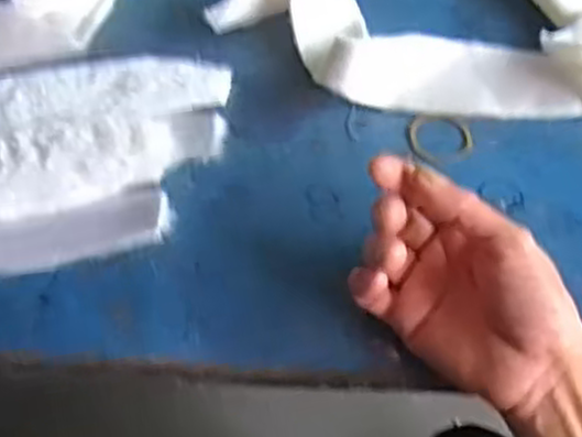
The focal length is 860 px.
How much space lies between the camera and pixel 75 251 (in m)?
0.493

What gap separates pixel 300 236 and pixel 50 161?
146 millimetres

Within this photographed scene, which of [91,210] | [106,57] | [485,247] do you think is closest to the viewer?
[485,247]

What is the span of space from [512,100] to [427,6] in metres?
0.104

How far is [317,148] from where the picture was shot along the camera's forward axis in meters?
0.498

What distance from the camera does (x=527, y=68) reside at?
1.616ft

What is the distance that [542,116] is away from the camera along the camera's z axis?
479 mm

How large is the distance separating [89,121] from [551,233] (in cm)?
26.7

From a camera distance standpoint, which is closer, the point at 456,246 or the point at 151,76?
the point at 456,246

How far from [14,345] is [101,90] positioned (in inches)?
6.22

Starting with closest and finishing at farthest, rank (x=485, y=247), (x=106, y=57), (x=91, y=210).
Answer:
(x=485, y=247)
(x=91, y=210)
(x=106, y=57)

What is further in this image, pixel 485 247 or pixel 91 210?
pixel 91 210

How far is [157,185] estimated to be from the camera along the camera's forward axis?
1.619 feet

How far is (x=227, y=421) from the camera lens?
3.700 ft

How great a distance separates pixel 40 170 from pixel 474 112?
0.805 feet

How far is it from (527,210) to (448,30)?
147 millimetres

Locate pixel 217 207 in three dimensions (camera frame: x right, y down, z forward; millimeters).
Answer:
(-39, -6, 485)

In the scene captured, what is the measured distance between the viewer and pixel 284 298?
45.5 centimetres

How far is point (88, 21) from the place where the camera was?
1.914 ft

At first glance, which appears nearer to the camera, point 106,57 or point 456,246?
point 456,246

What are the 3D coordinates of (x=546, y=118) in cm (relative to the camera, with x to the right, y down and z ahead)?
(14.7, -5.8, 47.8)

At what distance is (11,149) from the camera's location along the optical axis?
0.508 m

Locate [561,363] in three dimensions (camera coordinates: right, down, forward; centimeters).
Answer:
(11.9, 6.3, 36.5)
